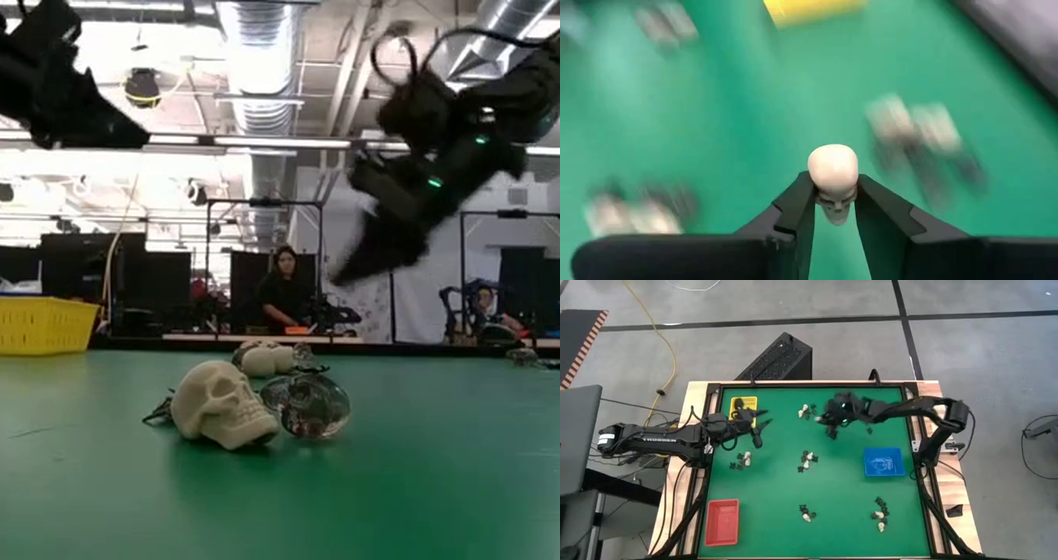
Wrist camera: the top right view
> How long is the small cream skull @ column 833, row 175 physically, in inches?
1
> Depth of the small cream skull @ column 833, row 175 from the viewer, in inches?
4
